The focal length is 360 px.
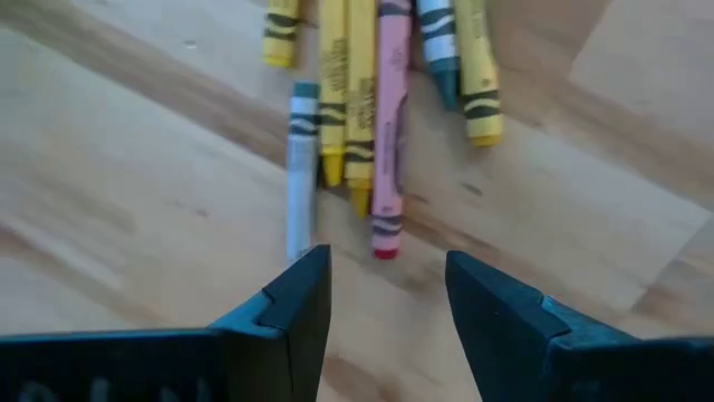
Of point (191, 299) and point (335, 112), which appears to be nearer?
point (335, 112)

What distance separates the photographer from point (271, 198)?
126mm

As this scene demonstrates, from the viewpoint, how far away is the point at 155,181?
137 millimetres

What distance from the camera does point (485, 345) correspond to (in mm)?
81

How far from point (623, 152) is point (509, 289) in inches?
2.01

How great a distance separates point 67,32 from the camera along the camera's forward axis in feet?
0.42

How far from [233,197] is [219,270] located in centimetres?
3.2

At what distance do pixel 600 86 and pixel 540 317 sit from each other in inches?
2.49

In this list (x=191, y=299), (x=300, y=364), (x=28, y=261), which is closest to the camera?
(x=300, y=364)

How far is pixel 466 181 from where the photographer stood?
0.11m

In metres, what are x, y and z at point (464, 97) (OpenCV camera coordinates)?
(0.027, -0.028, 0.097)

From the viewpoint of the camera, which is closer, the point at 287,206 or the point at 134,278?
the point at 287,206

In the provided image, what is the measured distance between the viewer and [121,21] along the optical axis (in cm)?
12.3

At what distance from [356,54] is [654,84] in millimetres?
75

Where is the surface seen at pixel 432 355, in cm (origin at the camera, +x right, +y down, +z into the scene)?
(2.4, 5.4, 12.6)

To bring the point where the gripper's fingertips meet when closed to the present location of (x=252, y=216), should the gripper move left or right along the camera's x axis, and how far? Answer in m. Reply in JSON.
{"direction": "left", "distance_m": 0.050}

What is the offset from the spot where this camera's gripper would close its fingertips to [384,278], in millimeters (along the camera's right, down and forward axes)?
(-3, 8, 13)

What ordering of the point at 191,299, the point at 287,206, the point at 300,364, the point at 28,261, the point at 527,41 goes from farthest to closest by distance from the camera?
the point at 28,261, the point at 191,299, the point at 287,206, the point at 527,41, the point at 300,364

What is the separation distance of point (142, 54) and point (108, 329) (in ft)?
0.43

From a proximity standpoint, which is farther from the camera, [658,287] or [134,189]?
[134,189]

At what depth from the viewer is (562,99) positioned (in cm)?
9.5

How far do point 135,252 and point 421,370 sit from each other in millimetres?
124

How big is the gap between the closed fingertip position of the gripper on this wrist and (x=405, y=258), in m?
0.01

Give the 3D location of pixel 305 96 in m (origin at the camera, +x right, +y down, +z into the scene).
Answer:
(-0.017, -0.031, 0.106)

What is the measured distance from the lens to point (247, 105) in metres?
0.12

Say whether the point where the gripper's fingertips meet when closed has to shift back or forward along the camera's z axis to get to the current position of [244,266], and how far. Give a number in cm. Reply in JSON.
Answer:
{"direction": "forward", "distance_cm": 2.7}

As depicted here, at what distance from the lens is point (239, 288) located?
0.459 ft
